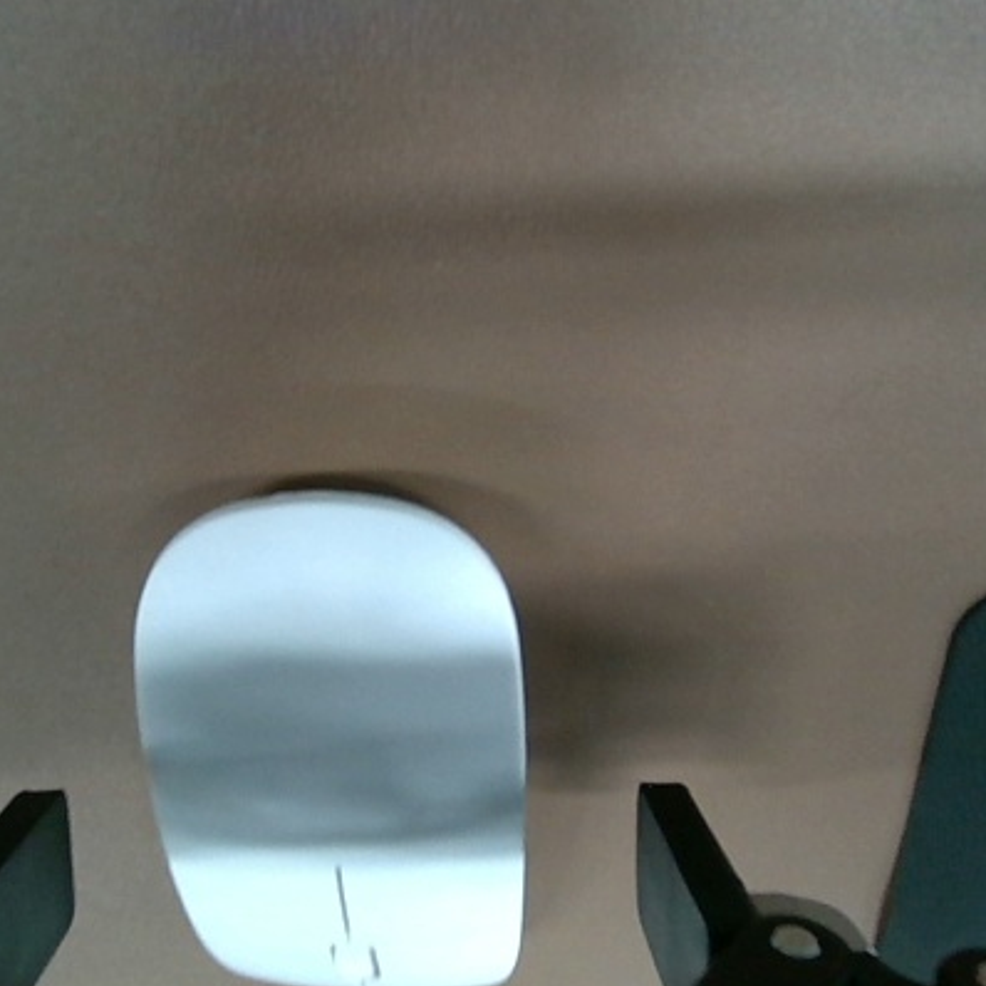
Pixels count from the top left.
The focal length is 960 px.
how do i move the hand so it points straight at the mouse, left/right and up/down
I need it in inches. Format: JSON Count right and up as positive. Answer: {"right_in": -0.1, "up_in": 0.9}
